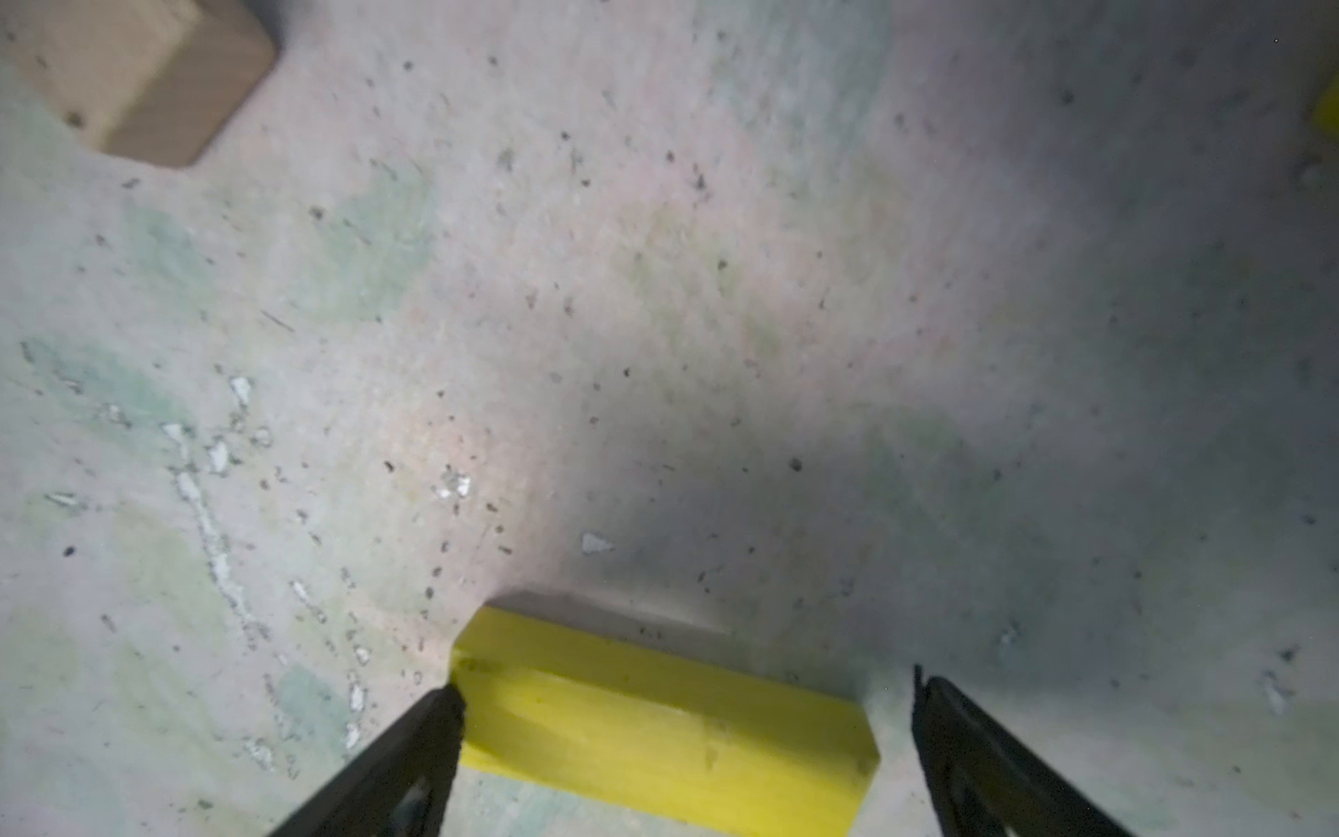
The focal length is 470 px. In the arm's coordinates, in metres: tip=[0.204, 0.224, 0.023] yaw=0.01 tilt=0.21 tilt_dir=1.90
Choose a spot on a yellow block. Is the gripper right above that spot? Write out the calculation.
Yellow block: pixel (625, 725)
Going straight down, the gripper lands at: (678, 702)
Gap right in the picture ≈ -0.011 m
Gap up in the picture ≈ -0.004 m
Picture right, in the arm's axes = (cos(yaw), sin(yaw)) = (cos(0.01), sin(0.01)) = (1.000, 0.010)
Picture up, in the arm's axes = (-sin(yaw), cos(yaw)) = (-0.010, 1.000)
Move = gap right × picture right + gap up × picture up = -0.011 × (1.000, 0.010) + (-0.004) × (-0.010, 1.000) = (-0.011, -0.004) m
Goal = tip + move = (0.204, 0.224) + (-0.011, -0.004) = (0.193, 0.220) m
Distance to move = √((-0.011)² + (-0.004)²) = 0.012 m
Lined up (within 0.02 m)? 0.012 < 0.02, so yes
